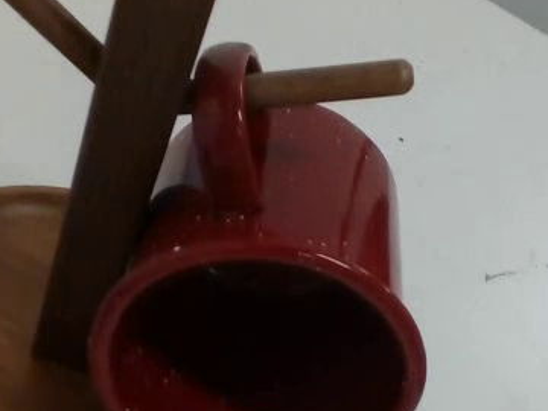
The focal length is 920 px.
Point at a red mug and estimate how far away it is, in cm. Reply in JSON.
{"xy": [258, 317], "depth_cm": 34.8}
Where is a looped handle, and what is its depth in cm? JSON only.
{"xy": [221, 128], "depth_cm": 23.8}
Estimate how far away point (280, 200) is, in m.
0.254
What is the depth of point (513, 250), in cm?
50.4
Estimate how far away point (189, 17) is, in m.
0.221
